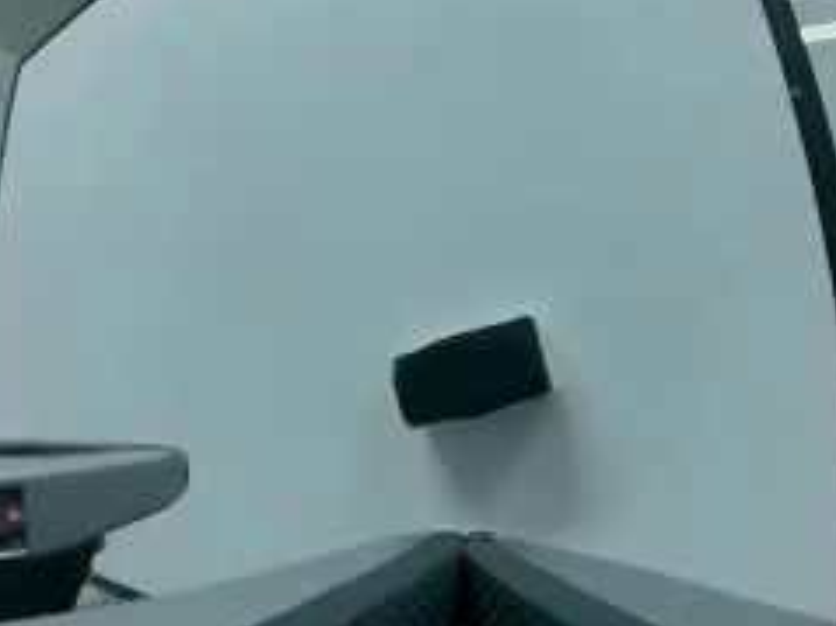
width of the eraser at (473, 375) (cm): 6
